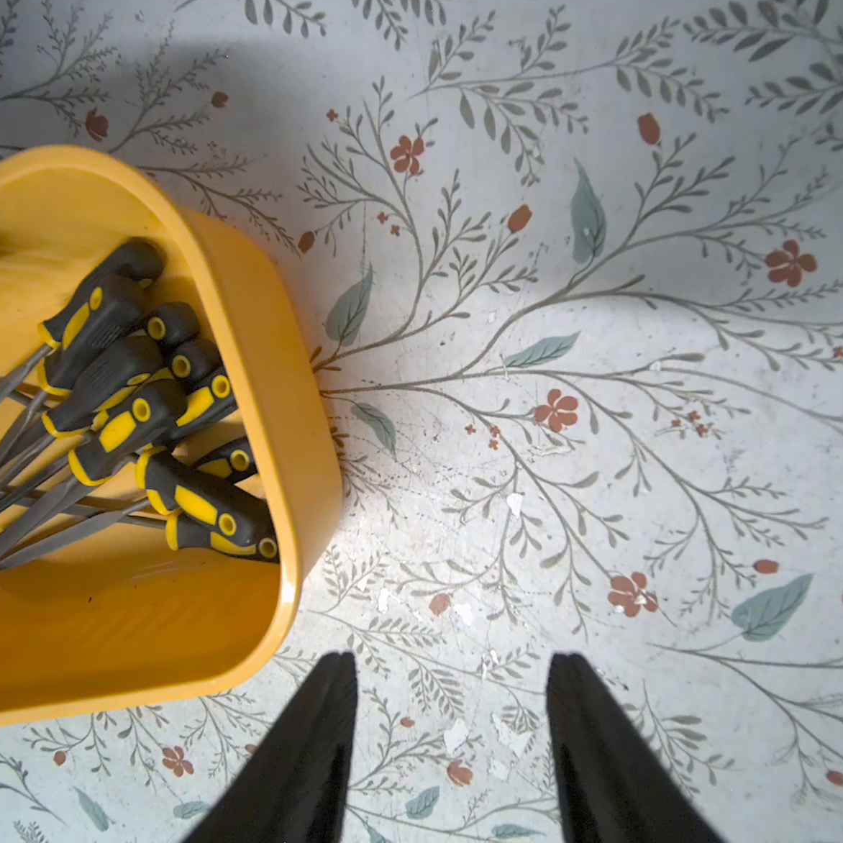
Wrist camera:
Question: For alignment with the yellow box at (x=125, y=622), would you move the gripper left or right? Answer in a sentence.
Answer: To grasp the yellow box at (x=125, y=622), the jaws have to slide left.

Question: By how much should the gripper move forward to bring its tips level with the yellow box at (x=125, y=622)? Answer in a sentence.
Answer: The remaining forward travel before the fingers are even with the yellow box at (x=125, y=622) is 0.086 m.

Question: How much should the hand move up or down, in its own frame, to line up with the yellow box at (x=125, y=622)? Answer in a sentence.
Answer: The up/down move of the end effector in its own frame that lines it up with the yellow box at (x=125, y=622) is 0.088 m down.

